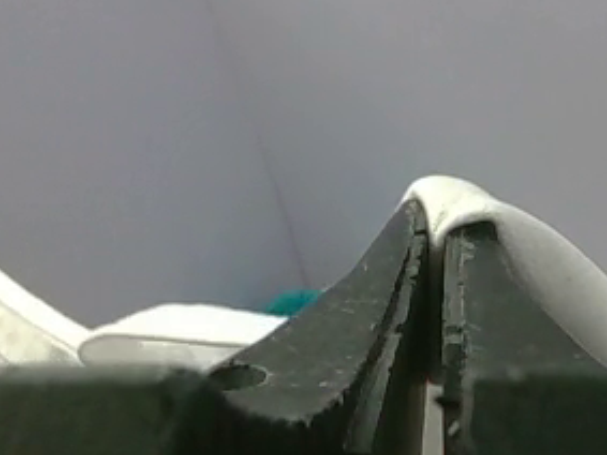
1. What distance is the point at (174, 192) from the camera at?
46.2in
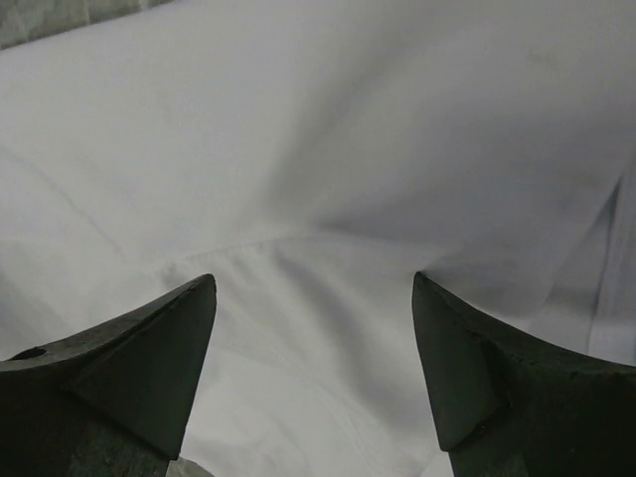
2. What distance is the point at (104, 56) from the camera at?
6.6in
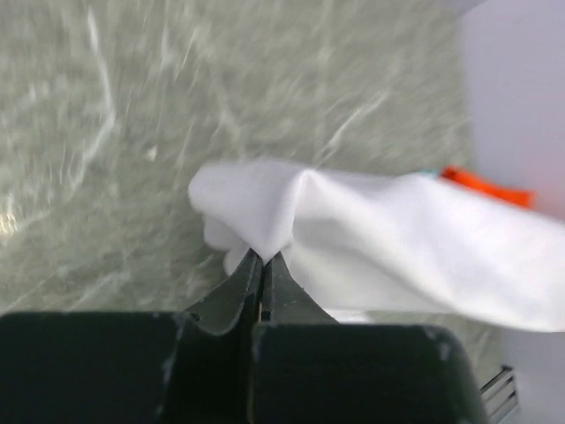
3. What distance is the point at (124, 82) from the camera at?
11.9in
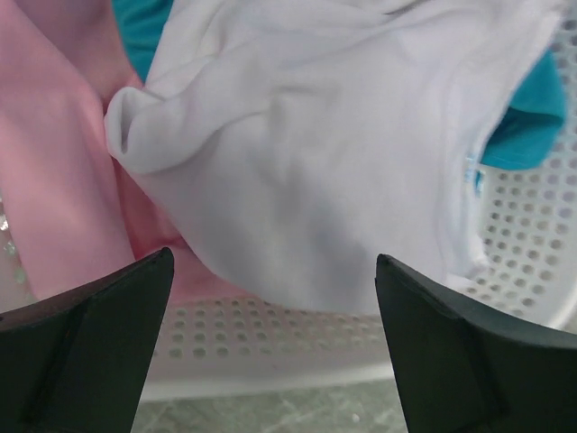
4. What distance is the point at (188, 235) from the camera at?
6.8in
